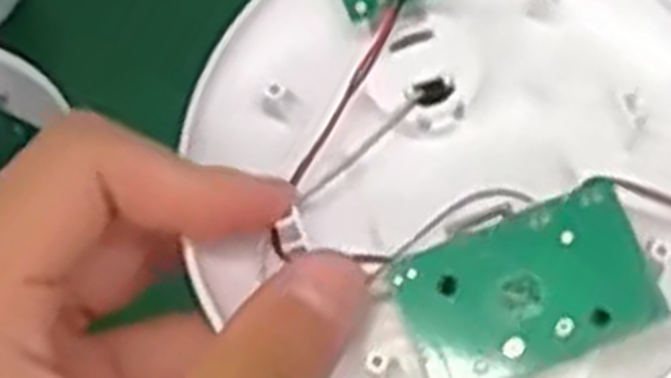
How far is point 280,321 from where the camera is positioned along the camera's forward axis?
234 mm

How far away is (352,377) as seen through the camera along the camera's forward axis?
0.25 m

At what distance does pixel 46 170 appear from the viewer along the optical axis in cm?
22.7

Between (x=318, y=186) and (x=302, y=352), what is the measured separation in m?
0.04

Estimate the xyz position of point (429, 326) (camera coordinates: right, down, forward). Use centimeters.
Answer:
(1.7, 2.5, 23.5)

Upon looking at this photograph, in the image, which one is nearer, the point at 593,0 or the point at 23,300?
the point at 23,300

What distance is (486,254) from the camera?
237mm

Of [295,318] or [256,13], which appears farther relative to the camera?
[256,13]

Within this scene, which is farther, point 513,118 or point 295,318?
point 513,118

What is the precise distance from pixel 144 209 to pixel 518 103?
7.9 cm

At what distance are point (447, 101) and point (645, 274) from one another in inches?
2.08

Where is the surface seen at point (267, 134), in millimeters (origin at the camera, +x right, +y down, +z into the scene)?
(-14, -11, 264)

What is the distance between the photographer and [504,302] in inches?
9.22

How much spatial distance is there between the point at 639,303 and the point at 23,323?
4.28 inches

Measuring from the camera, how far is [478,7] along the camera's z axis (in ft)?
0.85

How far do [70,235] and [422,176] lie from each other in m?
0.07

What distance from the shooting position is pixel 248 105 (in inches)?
10.39

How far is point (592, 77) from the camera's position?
0.849 feet

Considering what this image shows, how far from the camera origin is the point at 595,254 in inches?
9.25

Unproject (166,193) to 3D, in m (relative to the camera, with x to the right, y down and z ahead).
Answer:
(-0.030, 0.001, 0.234)
